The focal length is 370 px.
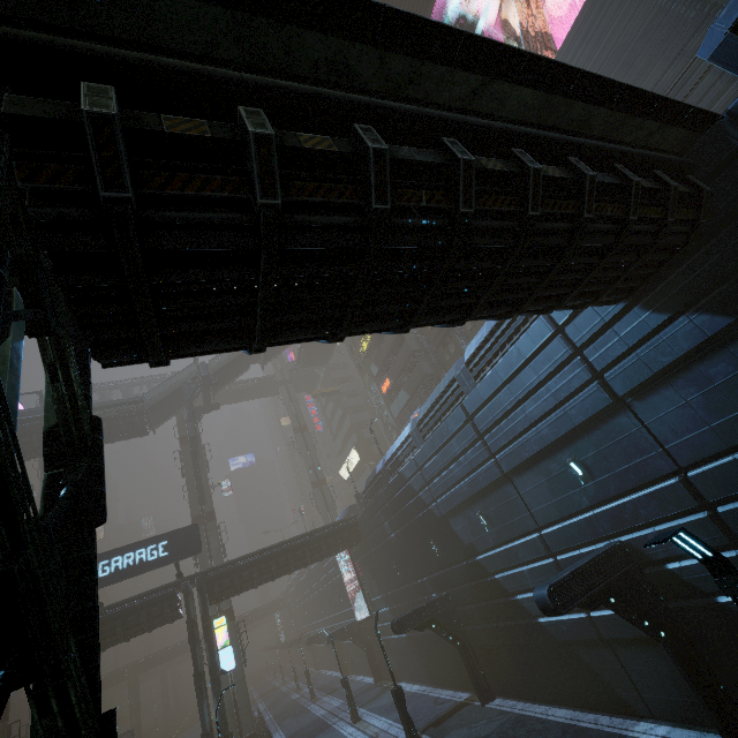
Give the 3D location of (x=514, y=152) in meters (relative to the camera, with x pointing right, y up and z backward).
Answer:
(2.21, 3.27, -5.58)

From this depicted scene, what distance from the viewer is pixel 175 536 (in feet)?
82.0

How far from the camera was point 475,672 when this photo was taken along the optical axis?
1877 centimetres

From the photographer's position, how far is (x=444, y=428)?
728 inches

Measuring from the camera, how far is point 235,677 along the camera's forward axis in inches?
1213

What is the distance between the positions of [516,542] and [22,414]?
41.0 metres

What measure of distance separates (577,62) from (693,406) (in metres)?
21.7

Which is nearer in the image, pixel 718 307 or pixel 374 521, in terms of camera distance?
pixel 718 307

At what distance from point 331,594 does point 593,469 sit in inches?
1604

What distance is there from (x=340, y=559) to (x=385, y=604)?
31.8 ft

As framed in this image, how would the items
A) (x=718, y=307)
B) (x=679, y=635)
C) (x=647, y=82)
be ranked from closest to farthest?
1. (x=718, y=307)
2. (x=679, y=635)
3. (x=647, y=82)

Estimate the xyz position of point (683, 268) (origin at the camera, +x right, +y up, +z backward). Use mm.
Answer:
(7644, 2455, -8977)

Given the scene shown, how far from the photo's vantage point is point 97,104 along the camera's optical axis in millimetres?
3104

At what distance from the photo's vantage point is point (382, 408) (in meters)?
48.2

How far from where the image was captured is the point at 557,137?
249 inches

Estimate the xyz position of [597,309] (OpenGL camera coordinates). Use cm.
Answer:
(677, 176, -1091)

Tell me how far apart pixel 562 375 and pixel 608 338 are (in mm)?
1946

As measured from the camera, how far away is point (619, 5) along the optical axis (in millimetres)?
18547

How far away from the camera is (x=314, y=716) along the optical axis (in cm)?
3086

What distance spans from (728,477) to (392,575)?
23.4 m

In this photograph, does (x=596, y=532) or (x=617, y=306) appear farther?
(x=596, y=532)

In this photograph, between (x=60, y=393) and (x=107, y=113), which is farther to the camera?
(x=60, y=393)

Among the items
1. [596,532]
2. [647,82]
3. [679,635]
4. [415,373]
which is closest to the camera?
[679,635]
